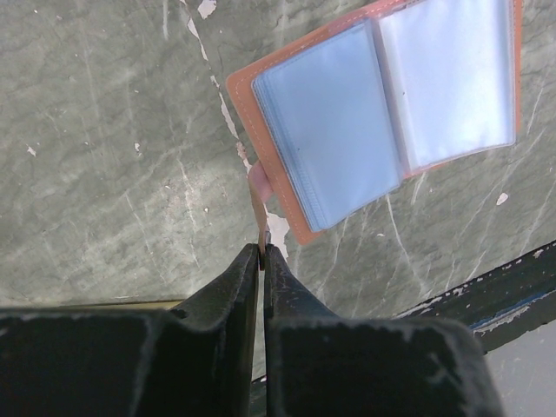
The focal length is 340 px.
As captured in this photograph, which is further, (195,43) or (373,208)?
(373,208)

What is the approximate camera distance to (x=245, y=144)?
7.29 inches

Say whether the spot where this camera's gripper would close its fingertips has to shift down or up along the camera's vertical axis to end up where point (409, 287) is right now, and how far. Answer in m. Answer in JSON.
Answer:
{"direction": "down", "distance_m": 0.044}

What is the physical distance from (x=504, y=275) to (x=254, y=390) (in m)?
0.318

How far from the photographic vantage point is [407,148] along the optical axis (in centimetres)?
19.9

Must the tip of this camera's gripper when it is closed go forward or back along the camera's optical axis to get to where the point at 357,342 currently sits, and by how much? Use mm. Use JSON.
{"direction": "back", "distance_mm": 117}

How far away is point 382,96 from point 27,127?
17.3 cm

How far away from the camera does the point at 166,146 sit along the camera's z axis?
175mm

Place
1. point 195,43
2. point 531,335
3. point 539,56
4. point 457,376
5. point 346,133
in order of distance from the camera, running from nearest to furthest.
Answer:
point 457,376, point 195,43, point 346,133, point 539,56, point 531,335

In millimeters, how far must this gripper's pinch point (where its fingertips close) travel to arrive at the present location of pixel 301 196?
54

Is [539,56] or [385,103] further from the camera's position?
[539,56]

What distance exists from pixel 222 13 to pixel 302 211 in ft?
0.358

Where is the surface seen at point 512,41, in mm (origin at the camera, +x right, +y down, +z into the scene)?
(117, -84, 167)

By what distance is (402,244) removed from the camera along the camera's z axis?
0.252 metres

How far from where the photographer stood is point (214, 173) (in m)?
0.188

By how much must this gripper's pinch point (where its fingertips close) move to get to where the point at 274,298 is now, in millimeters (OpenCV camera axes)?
(-2, 4, -63)

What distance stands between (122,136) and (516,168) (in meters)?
0.265

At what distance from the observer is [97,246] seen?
18.9 cm

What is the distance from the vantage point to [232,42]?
161 millimetres

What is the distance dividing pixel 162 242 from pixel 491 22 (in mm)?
206

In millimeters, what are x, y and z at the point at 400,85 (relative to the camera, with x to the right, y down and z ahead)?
(66, -67, 181)

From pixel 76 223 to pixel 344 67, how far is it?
0.526 ft

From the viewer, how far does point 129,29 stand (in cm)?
14.7

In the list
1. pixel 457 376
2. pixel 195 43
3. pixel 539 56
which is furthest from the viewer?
pixel 539 56

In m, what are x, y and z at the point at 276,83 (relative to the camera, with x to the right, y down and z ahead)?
(0.000, -0.060, 0.162)

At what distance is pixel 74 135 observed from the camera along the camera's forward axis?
161 millimetres

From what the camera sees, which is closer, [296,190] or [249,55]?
[249,55]
